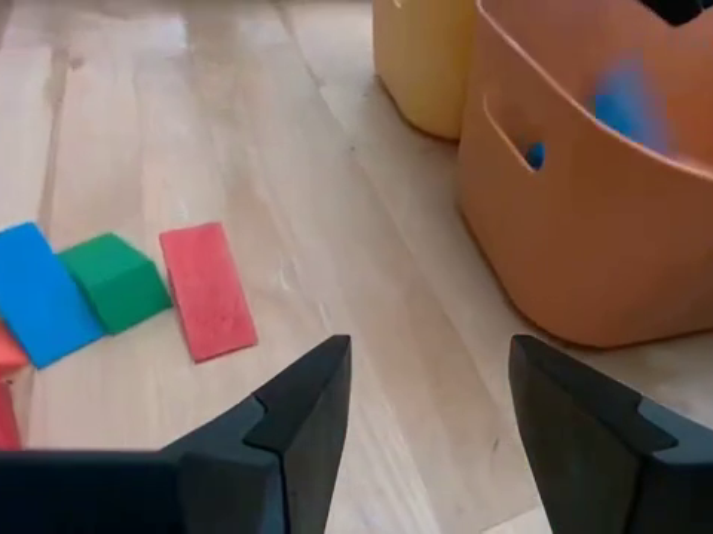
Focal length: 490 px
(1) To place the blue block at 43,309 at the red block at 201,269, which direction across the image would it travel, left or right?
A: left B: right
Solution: B
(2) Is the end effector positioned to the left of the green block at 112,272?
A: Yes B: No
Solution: B
